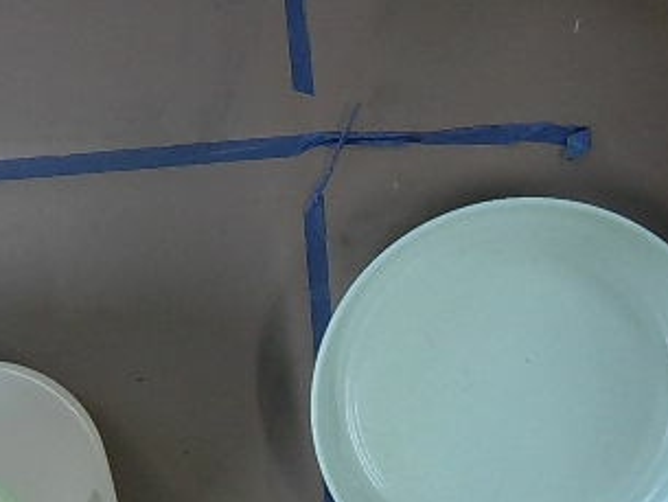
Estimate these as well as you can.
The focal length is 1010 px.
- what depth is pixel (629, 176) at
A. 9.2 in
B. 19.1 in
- B.
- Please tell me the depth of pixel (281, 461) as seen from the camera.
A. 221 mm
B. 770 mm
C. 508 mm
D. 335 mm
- C.
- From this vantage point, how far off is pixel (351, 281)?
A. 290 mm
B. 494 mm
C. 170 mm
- B.
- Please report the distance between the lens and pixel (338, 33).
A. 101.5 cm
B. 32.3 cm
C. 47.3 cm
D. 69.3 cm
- C.
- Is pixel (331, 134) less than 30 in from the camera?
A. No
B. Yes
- B.
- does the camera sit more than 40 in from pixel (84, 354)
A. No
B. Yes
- A.
